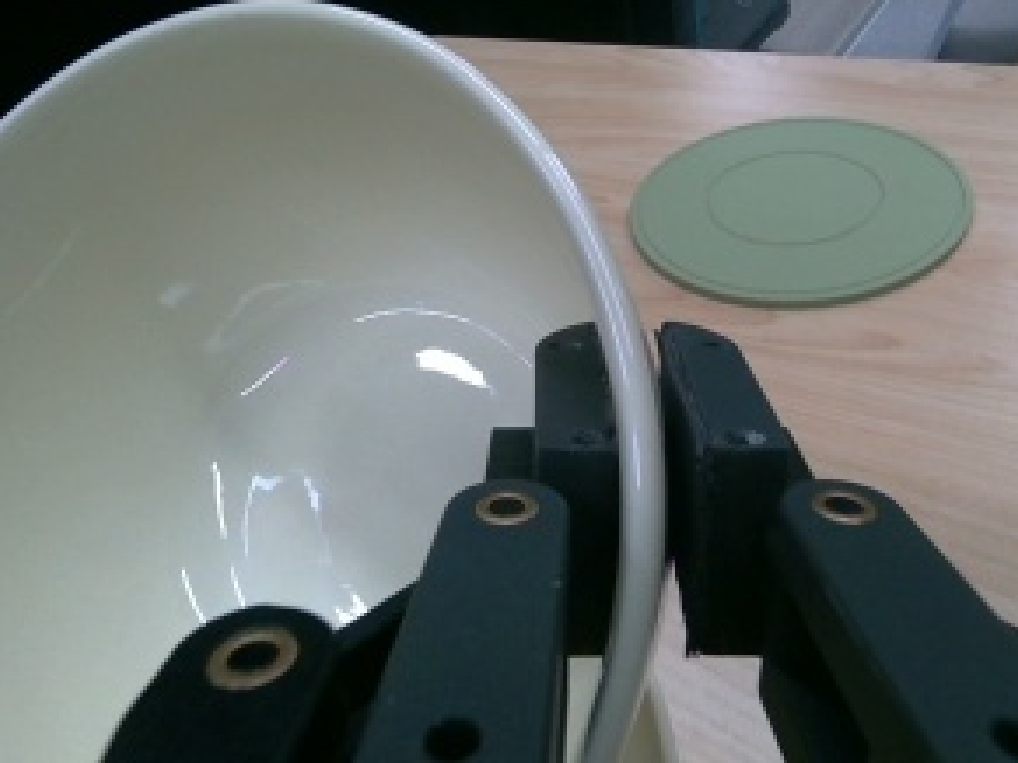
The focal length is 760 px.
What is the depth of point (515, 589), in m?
0.060
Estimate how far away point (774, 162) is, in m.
0.399
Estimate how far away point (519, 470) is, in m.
0.084
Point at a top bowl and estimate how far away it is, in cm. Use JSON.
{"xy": [211, 379], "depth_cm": 17.8}
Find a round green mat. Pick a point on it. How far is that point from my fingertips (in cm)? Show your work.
Where the fingertips would meet: at (628, 386), depth: about 11.2 cm
Round green mat: at (802, 208), depth: about 36.5 cm
Forward = object depth - fingertip depth = 36.5 - 11.2 = 25.3 cm
Right of the fingertips: about 10.4 cm
Down from the fingertips: about -7.1 cm
Straight-line distance = sqrt(forward^2 + right^2 + down^2) = sqrt(25.3^2 + 10.4^2 + (-7.1)^2) = 28.3 cm
